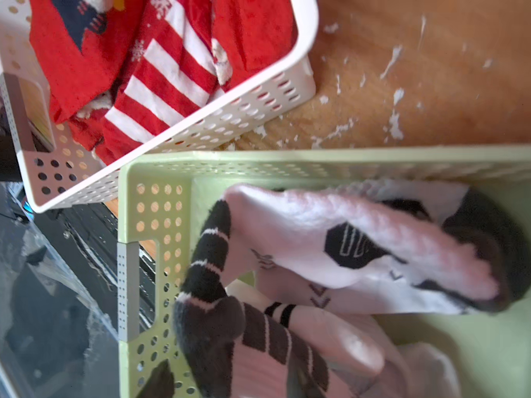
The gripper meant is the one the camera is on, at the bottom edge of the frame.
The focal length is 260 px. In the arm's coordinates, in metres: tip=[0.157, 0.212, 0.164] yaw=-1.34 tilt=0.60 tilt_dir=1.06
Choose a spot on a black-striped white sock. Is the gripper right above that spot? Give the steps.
Black-striped white sock: pixel (212, 333)
Where the gripper would land: (274, 320)
Error right in the image ≈ -0.014 m
Error up in the image ≈ 0.007 m (as if seen from straight overhead; perspective puts the point's pixel below the landing spot)
Image right, in the arm's axes = (cos(yaw), sin(yaw)) = (cos(-1.34), sin(-1.34)) = (0.229, -0.973)
Image up, in the arm's axes = (-sin(yaw), cos(yaw)) = (0.973, 0.229)
Move = error right × image right + error up × image up = -0.014 × (0.229, -0.973) + 0.007 × (0.973, 0.229) = (0.004, 0.015) m
Goal = tip + move = (0.157, 0.212) + (0.004, 0.015) = (0.161, 0.227) m
Length of the move = √(0.004² + 0.015²) = 0.016 m
Lined up (within 0.02 m)? 0.016 < 0.02, so yes
